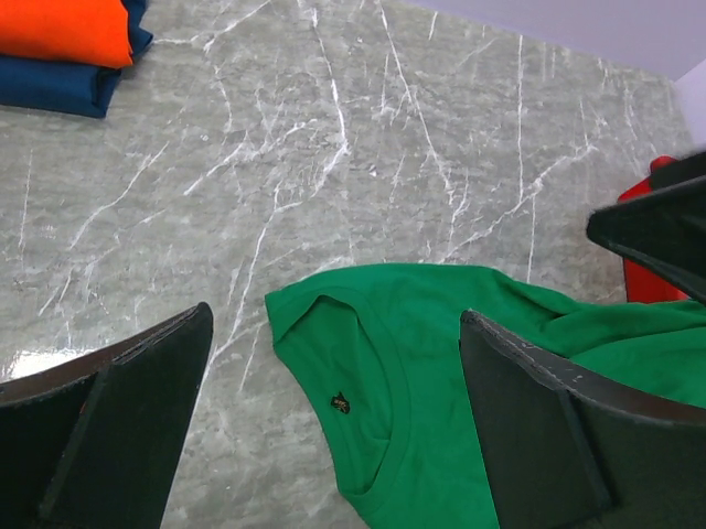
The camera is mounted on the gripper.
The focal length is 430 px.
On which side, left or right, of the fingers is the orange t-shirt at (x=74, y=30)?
left
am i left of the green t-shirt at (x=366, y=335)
yes
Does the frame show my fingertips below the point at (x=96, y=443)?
no
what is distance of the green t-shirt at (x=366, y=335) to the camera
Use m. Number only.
0.376
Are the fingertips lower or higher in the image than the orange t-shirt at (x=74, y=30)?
lower
